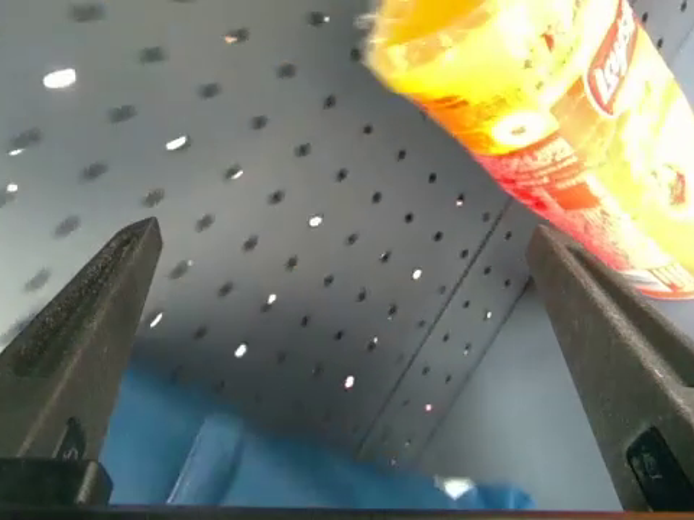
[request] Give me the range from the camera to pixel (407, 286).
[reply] 28.3 cm
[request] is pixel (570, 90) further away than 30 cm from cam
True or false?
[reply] false
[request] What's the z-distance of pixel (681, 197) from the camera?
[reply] 20.6 cm
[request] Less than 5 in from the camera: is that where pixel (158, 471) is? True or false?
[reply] false
